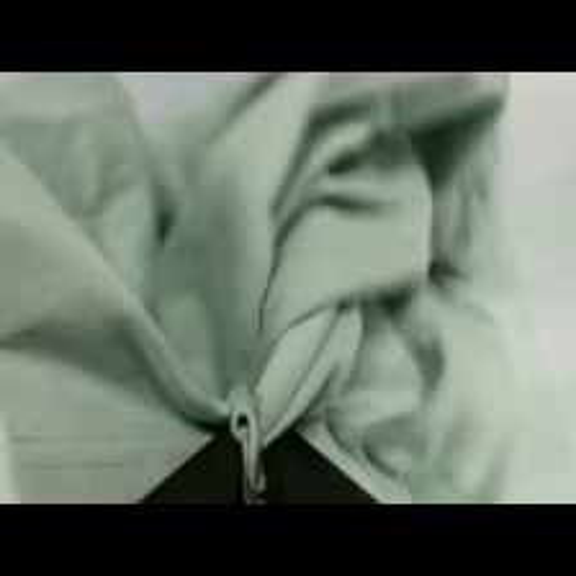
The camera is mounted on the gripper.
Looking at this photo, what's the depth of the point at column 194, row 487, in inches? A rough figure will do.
Maybe 5 in.
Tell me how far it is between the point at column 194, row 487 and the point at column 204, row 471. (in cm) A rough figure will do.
About 1 cm apart.
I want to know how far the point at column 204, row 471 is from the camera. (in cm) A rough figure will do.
Roughly 15 cm from the viewpoint.
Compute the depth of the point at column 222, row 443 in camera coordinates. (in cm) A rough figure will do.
Depth: 17 cm.
